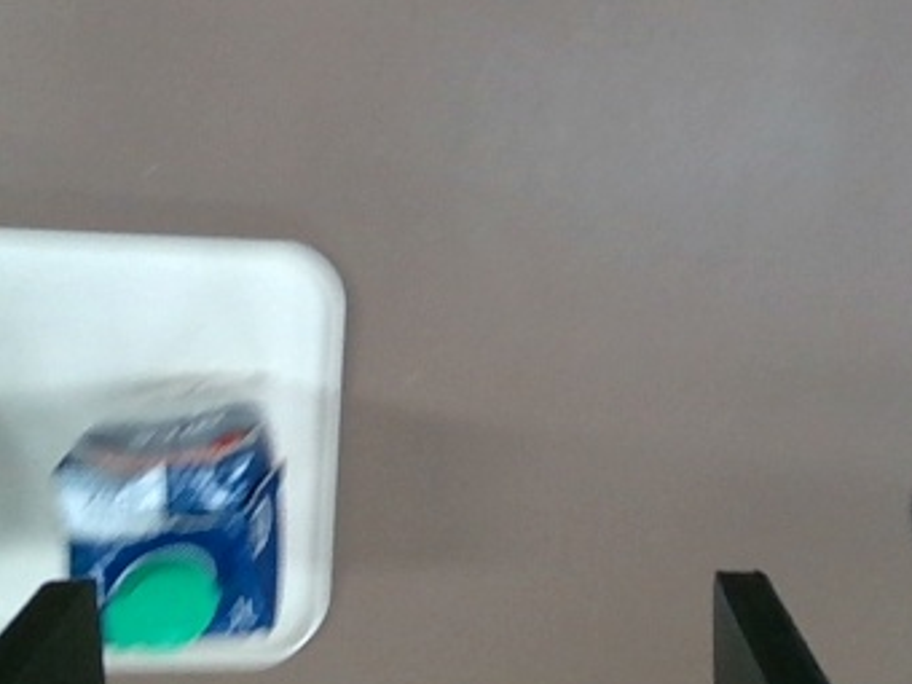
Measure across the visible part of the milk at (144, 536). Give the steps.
True size ≈ 7.0 cm
Edges: (69, 549), (278, 514)
Size in pixels = sqrt((278 - 69)^2 + (549 - 514)^2) = 212 px
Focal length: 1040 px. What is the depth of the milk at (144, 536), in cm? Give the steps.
Distance = focal length * true size / size in pixels = 1040 * 7.0 / 212 = 34.3 cm
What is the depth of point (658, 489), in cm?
58.4
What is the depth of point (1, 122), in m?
0.519
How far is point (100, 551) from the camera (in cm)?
33.1
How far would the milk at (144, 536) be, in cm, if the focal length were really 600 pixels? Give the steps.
Distance = focal length * true size / size in pixels = 600 * 7.0 / 212 = 19.8 cm
